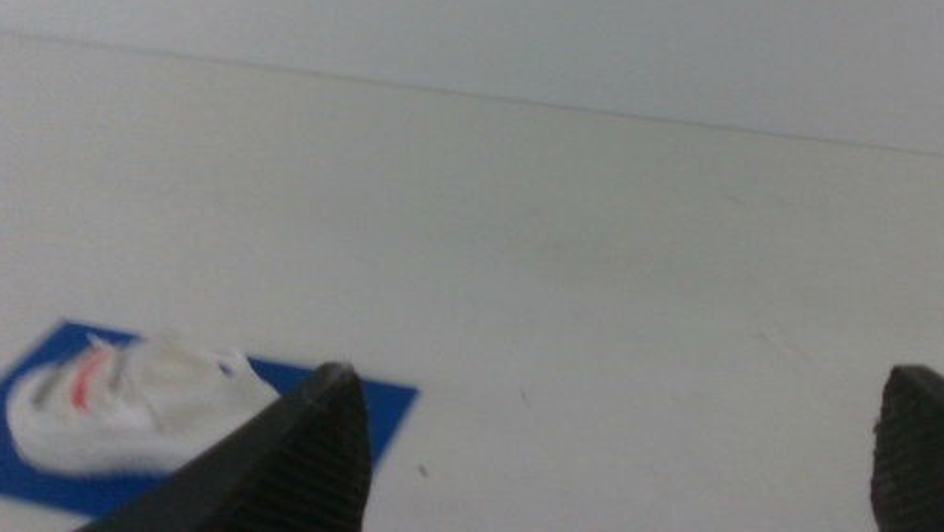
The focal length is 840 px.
Operator: is the white chunky shoe at 122,411 more right than the gripper fingers
Robot: Nope.
Operator: If I'm looking through this camera, how far away is the white chunky shoe at 122,411, in millimetres? Just the number.
Robot: 346
